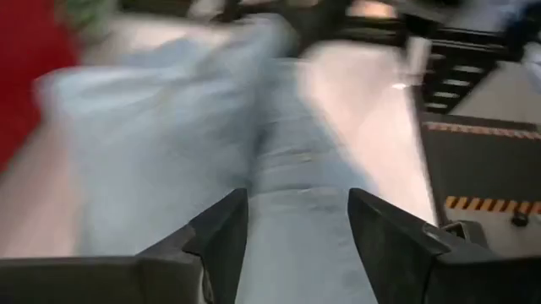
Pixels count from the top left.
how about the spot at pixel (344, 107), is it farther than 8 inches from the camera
Yes

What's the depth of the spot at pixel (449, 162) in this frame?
1.492 meters

